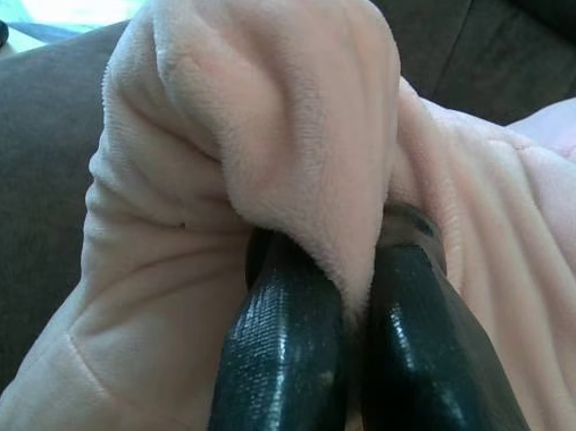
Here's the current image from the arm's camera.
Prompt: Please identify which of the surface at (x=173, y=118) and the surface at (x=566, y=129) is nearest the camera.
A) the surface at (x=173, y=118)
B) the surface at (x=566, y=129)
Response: A) the surface at (x=173, y=118)

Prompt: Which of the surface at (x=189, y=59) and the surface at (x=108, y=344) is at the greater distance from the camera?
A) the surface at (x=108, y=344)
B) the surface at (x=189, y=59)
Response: A) the surface at (x=108, y=344)

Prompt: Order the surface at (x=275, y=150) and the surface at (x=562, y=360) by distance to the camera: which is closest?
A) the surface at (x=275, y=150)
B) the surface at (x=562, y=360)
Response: A) the surface at (x=275, y=150)

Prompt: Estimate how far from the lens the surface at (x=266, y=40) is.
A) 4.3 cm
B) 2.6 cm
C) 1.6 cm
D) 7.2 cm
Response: D) 7.2 cm

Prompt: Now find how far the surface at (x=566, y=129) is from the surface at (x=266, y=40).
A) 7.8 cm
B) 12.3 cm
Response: B) 12.3 cm

